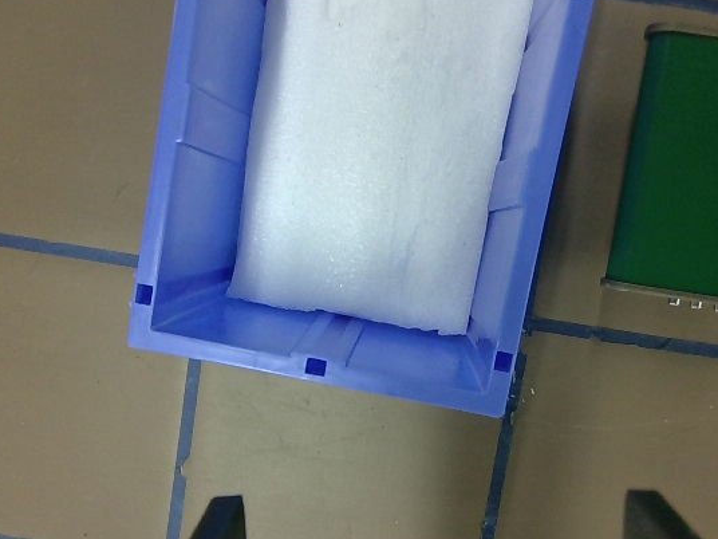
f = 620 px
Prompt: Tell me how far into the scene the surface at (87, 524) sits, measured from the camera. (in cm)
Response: 48.8 centimetres.

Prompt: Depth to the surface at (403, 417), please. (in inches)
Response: 18.2 inches.

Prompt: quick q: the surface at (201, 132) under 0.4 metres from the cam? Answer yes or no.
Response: Yes.

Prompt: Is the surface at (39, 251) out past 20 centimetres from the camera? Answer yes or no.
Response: Yes.

